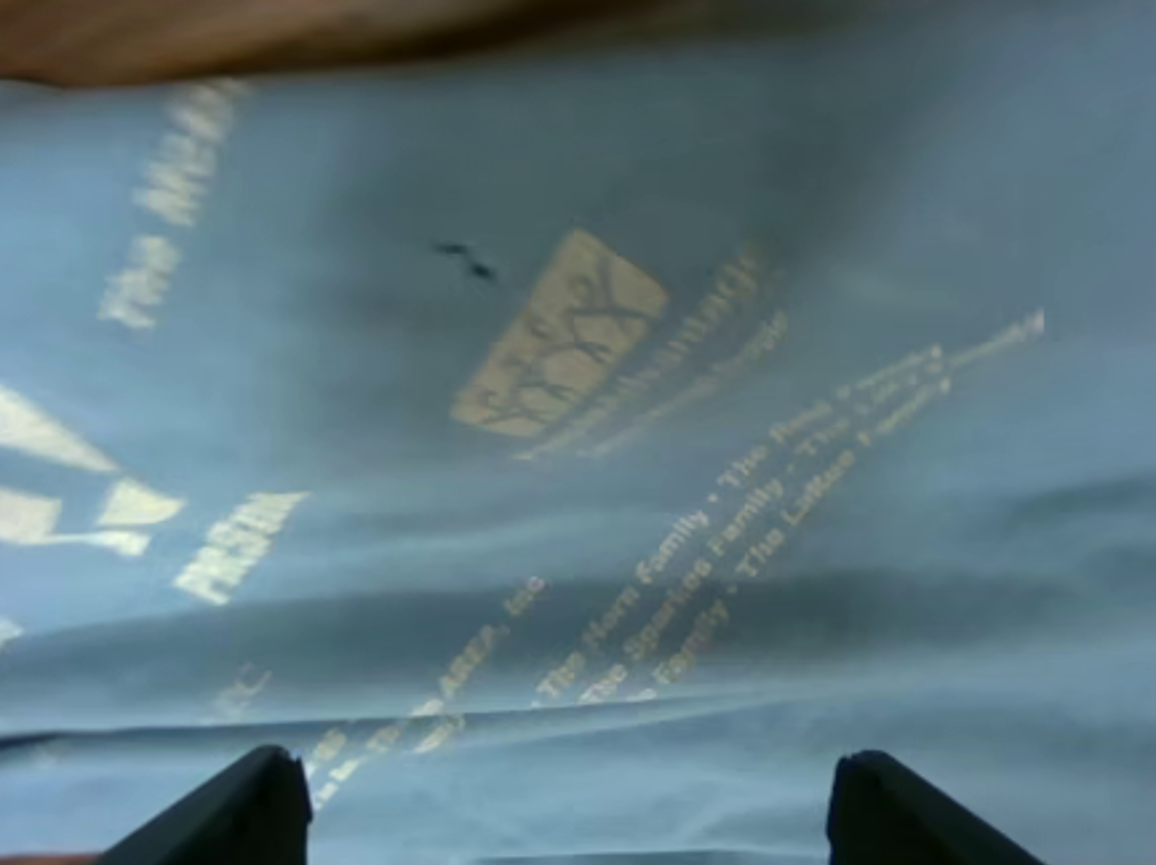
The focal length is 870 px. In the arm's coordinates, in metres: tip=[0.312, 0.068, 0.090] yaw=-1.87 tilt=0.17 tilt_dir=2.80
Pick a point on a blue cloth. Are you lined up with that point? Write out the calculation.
Blue cloth: pixel (583, 436)
Going straight down, the gripper lands at: (571, 431)
Gap right in the picture ≈ 0.003 m
Gap up in the picture ≈ -0.006 m
Picture right, in the arm's axes = (cos(yaw), sin(yaw)) = (cos(-1.87), sin(-1.87)) = (-0.295, -0.956)
Picture up, in the arm's axes = (-sin(yaw), cos(yaw)) = (0.956, -0.295)
Move = gap right × picture right + gap up × picture up = 0.003 × (-0.295, -0.956) + (-0.006) × (0.956, -0.295) = (-0.007, -0.001) m
Target = tip + move = (0.312, 0.068) + (-0.007, -0.001) = (0.305, 0.067) m
Length of the move = √((-0.007)² + (-0.001)²) = 0.007 m
Lined up (within 0.02 m)? 0.007 < 0.02, so yes
